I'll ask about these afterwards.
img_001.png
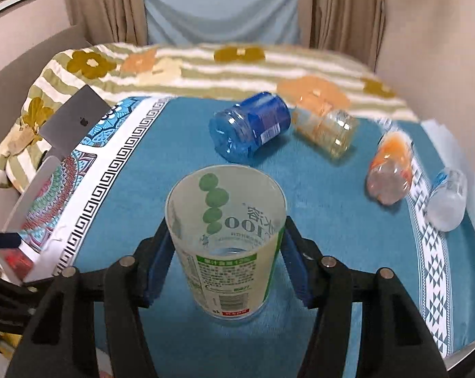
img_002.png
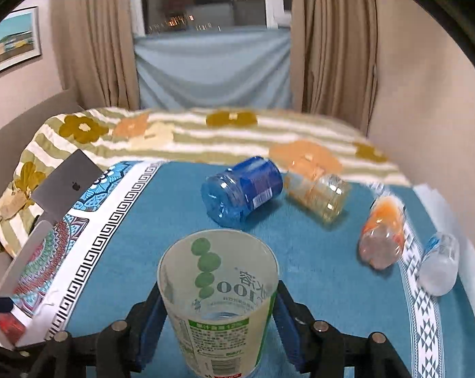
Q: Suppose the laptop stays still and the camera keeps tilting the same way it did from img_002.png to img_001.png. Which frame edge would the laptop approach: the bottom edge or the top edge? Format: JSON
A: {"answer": "the top edge"}
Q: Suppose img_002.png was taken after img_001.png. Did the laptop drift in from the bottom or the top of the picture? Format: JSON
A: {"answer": "the top"}
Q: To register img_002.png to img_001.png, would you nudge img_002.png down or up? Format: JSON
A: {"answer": "up"}
